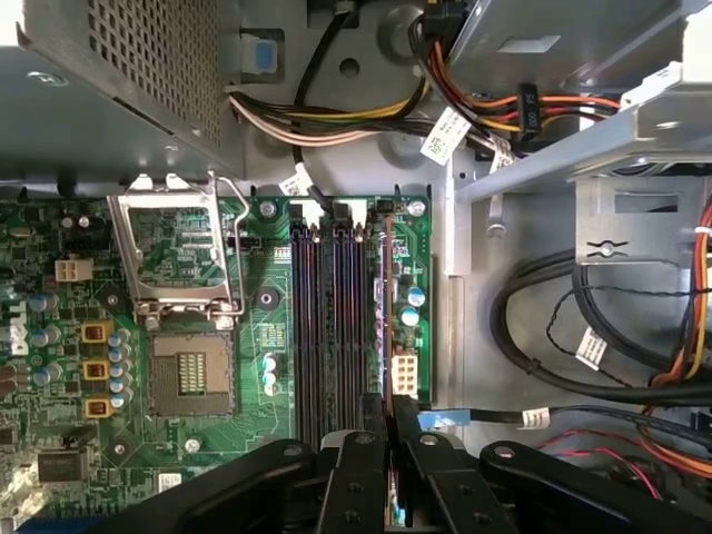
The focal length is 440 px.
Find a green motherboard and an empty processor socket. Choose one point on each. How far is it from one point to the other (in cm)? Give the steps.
Green motherboard: at (67, 377), depth ≈ 21.6 cm
Empty processor socket: at (190, 373), depth ≈ 21.6 cm
Gap in the image plane ≈ 6.2 cm
Depth gap = 21.6 - 21.6 = 0.0 cm
Total distance = √(gap in the image plane² + depth gap²) = √(6.2² + 0.0²) = 6.2 cm
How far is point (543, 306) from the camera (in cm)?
23.5
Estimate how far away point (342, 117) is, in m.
0.211
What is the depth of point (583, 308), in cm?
20.6
